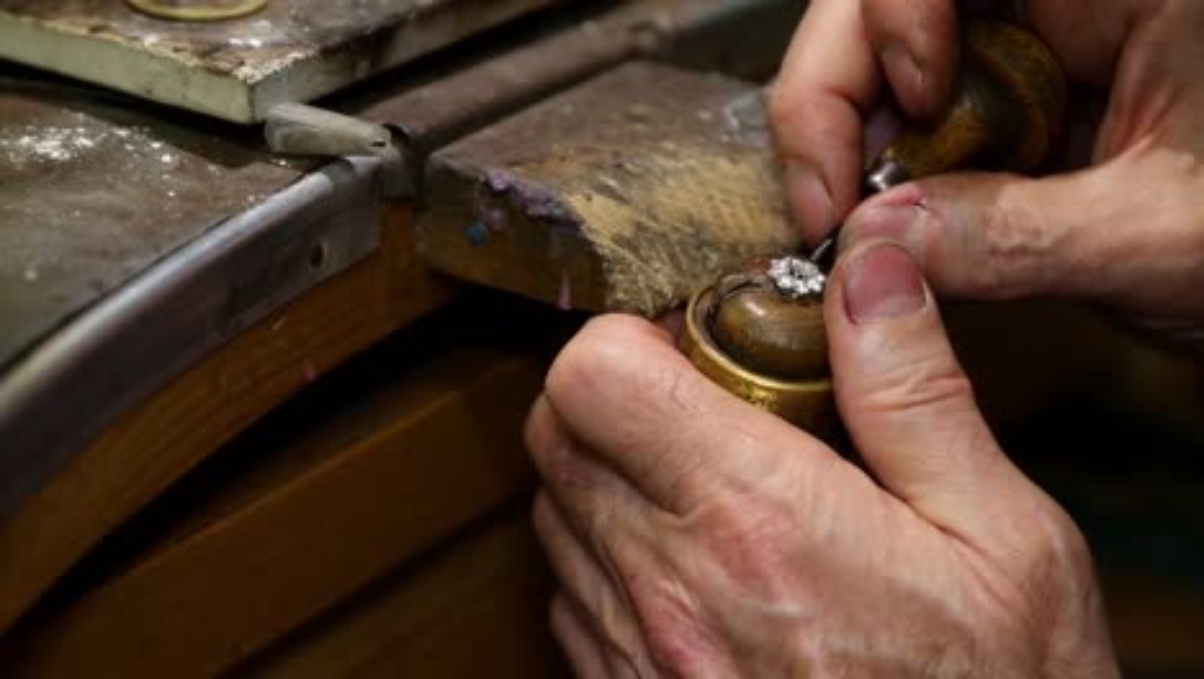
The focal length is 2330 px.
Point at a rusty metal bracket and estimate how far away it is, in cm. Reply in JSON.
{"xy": [335, 142], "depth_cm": 57.8}
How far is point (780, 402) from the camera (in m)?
0.56
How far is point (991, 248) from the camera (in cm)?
60.4
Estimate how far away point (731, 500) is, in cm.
55.7
